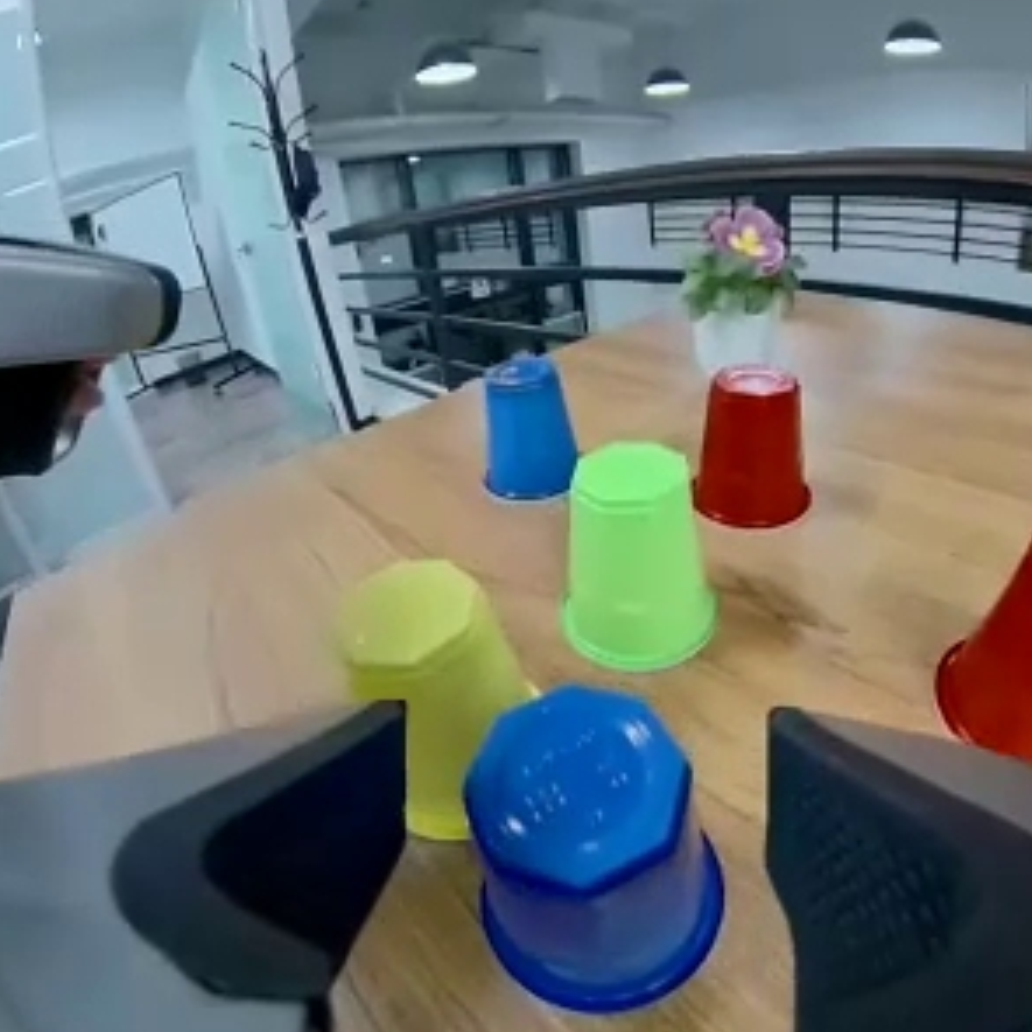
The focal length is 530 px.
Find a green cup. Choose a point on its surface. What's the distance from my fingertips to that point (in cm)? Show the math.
Where the fingertips would meet: at (547, 715), depth ≈ 10.7 cm
Green cup: at (634, 557), depth ≈ 20.0 cm
Ahead = object depth - fingertip depth = 20.0 - 10.7 = 9.3 cm
Right of the fingertips ≈ 2.8 cm
Down from the fingertips ≈ -1.8 cm
Distance = √(ahead² + right² + down²) = √(9.3² + 2.8² + (-1.8)²) = 9.9 cm
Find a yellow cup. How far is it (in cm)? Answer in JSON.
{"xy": [432, 680], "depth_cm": 13.7}
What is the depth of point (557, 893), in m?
0.071
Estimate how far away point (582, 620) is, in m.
0.227
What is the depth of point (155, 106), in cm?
297.4
